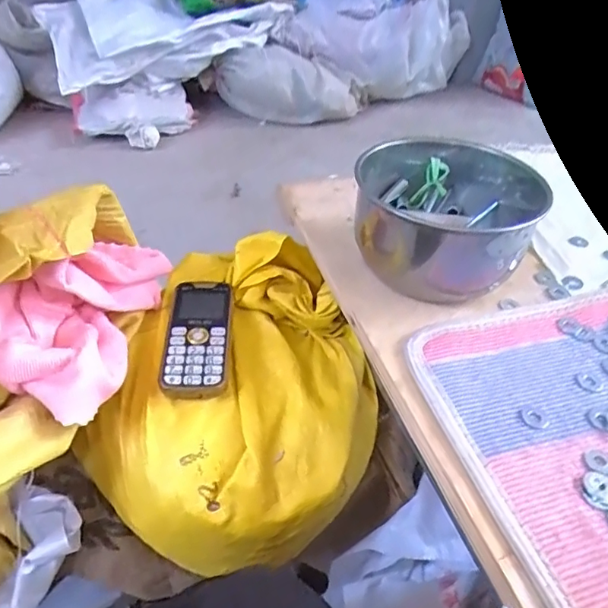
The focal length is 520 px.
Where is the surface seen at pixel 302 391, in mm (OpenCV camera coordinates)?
(-1, 79, 474)

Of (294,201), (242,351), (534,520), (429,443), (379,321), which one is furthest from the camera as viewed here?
(294,201)

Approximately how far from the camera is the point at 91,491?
0.482 m

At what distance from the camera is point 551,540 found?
12.01 inches

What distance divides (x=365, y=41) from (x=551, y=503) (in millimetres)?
2703

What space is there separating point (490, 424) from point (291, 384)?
0.180 metres

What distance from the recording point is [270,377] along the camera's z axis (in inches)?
18.80

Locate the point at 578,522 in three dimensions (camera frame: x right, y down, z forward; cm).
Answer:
(16.6, 13.2, 31.4)

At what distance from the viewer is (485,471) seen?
338 millimetres

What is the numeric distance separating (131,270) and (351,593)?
0.394 meters

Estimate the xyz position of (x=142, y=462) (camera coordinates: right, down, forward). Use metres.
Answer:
(-0.133, 0.130, 0.427)

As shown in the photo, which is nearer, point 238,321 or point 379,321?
point 379,321

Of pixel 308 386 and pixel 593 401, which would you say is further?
pixel 308 386

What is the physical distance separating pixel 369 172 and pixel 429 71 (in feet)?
8.009

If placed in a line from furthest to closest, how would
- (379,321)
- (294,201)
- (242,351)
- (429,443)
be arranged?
(294,201), (242,351), (379,321), (429,443)

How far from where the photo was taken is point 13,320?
0.433 m

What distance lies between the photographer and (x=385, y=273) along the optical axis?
47.9 centimetres

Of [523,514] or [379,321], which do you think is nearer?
[523,514]

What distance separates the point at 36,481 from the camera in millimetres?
477

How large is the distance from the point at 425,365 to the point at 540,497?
0.120m

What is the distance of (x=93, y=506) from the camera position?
47.7 cm

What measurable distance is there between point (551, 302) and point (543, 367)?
8.8 centimetres

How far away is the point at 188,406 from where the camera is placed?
0.444m
